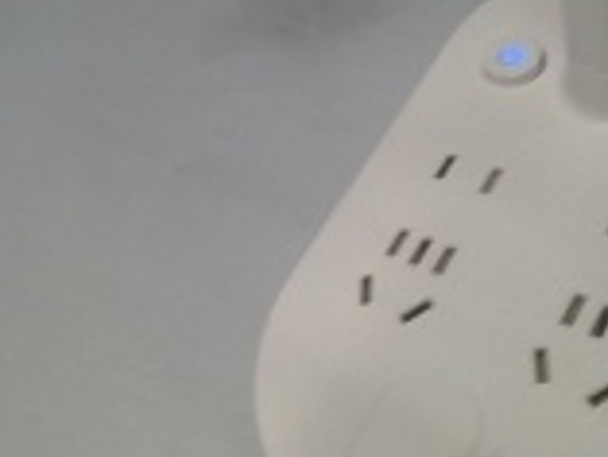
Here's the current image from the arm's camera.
Straight-line distance, the small blue-lit button at [513, 56] to the spot at [71, 118]: 17 cm.
The distance separating the spot at [218, 245] and the spot at [63, 125] is roughly 10 cm.
The distance from the spot at [261, 408] to the spot at [513, 226] is 7 cm.
Relative to the camera, the spot at [513, 226] sits at a depth of 20 cm.
Comparing how far the spot at [412, 369] and the small blue-lit button at [513, 56] are from the camera, the farther is the small blue-lit button at [513, 56].
Of the spot at [261, 408] and the spot at [71, 118], the one sitting further away is the spot at [71, 118].
When the spot at [63, 125] and the spot at [218, 245] are compared by camera distance, the farther is the spot at [63, 125].
